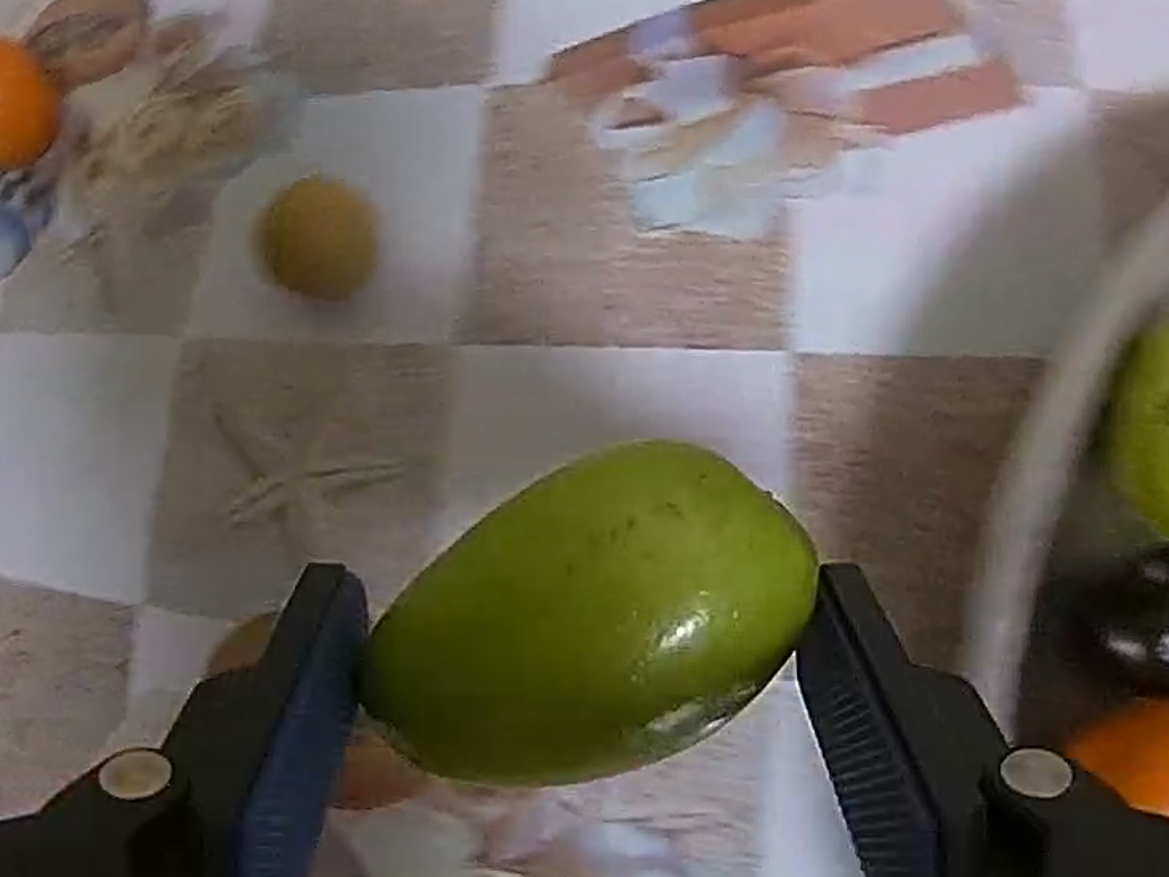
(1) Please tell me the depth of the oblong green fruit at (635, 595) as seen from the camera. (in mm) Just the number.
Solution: 97
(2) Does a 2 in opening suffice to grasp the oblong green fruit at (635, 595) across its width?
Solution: yep
